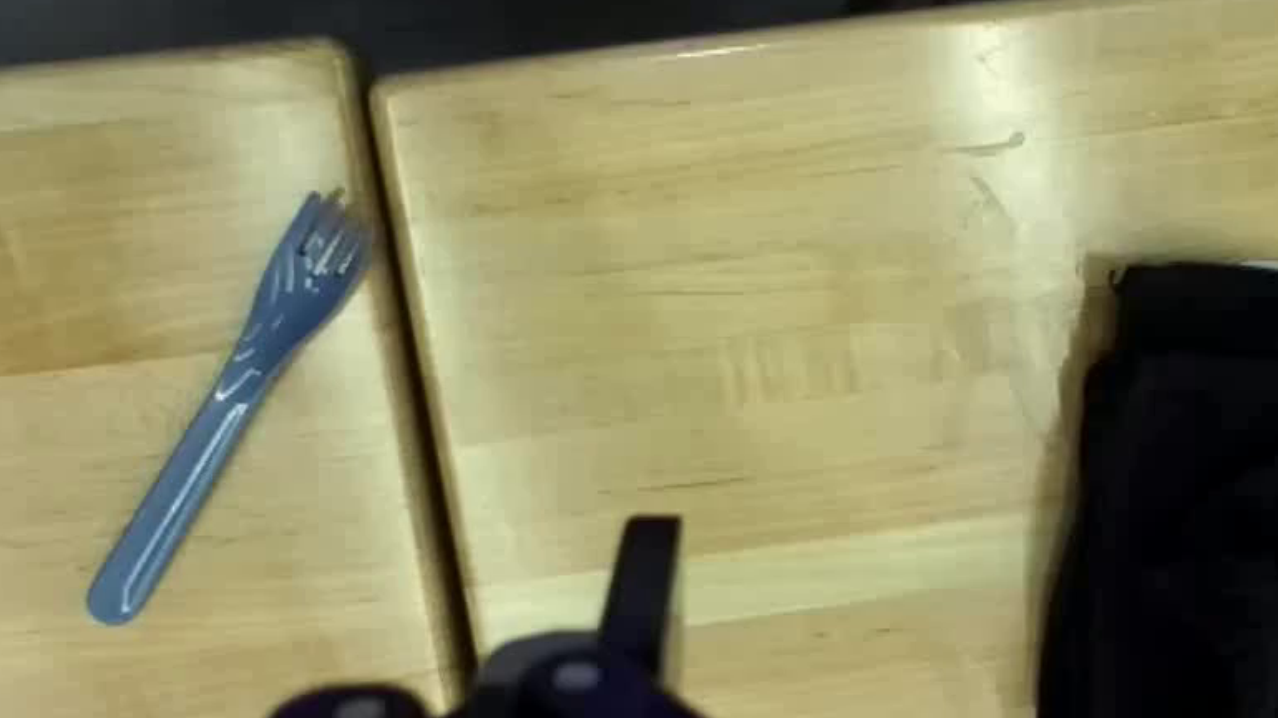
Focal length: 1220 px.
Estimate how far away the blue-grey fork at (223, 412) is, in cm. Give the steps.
Actual size ≈ 16.6 cm
Edge pixels: (96, 617), (348, 214)
Size in pixels = sqrt((348 - 96)^2 + (617 - 214)^2) = 475 px
Distance from the camera = focal length * actual size / size in pixels = 1220 * 16.6 / 475 = 42.6 cm
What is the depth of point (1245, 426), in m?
0.414
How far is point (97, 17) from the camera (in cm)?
134.7
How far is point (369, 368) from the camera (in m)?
0.416
